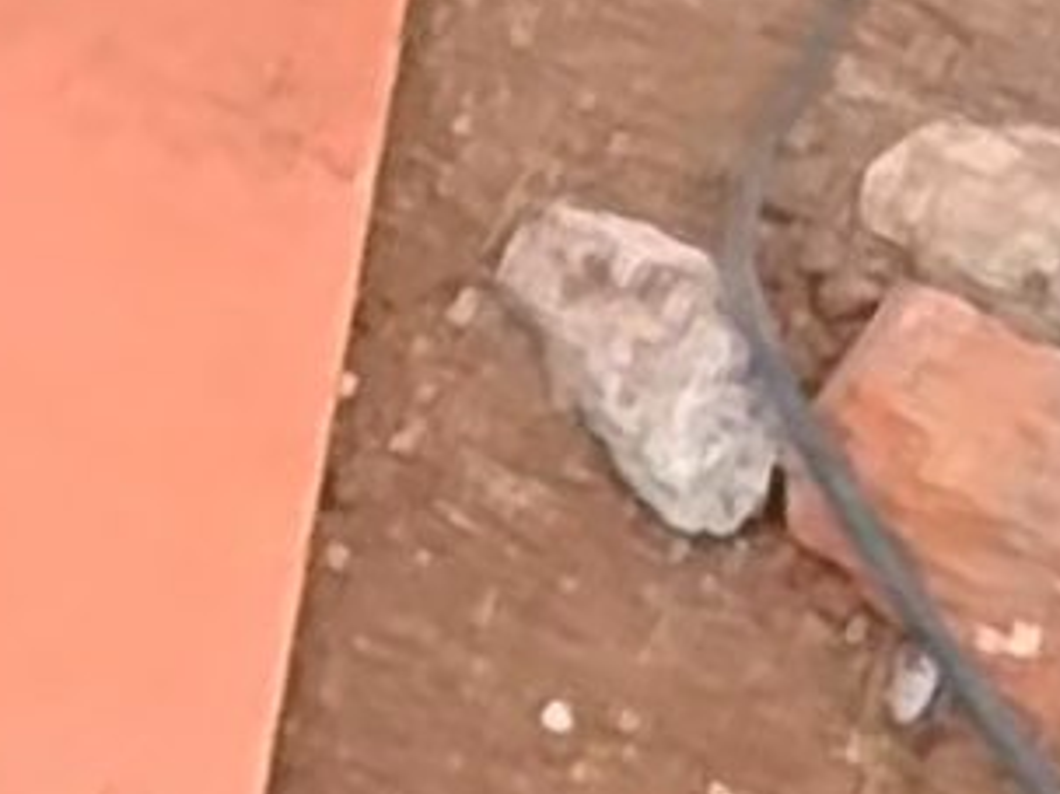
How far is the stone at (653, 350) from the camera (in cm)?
63.0
